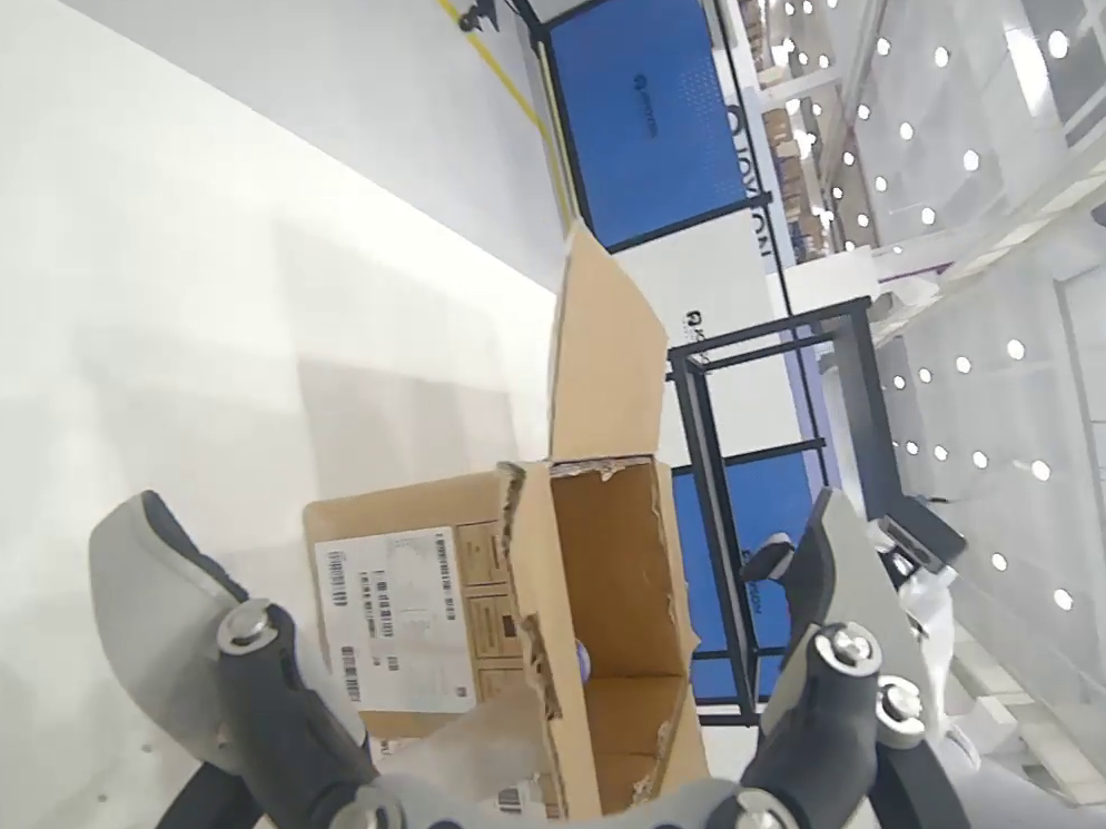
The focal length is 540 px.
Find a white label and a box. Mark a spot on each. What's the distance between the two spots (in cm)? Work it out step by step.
White label: pixel (394, 617), depth ≈ 30.0 cm
Box: pixel (453, 588), depth ≈ 28.8 cm
Difference across the image ≈ 4.1 cm
Depth difference = 30.0 − 28.8 = 1.2 cm
Distance = √(difference across the image² + depth difference²) = √(4.1² + 1.2²) = 4.3 cm
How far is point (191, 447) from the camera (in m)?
0.260
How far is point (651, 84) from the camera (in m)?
3.079
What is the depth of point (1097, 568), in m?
4.222
